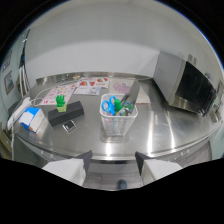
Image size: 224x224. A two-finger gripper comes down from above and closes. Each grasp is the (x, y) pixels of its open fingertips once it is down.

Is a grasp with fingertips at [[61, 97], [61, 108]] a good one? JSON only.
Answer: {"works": true}

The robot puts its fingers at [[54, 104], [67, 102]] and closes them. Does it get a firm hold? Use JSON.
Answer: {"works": true}

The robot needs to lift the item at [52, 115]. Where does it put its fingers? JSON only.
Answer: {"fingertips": [[52, 105], [69, 101]]}

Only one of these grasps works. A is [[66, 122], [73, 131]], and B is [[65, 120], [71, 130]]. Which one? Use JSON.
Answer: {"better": "A", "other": "blocked"}

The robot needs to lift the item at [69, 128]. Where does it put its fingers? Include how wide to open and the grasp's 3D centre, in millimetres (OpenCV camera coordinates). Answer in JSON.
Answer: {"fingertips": [[62, 132], [77, 121]], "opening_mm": 77, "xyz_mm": [-161, 55, 303]}

